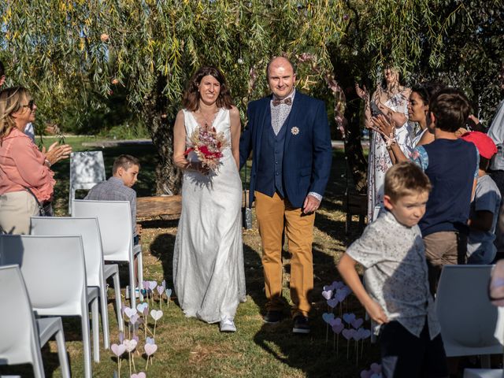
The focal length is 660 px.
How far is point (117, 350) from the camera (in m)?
4.23
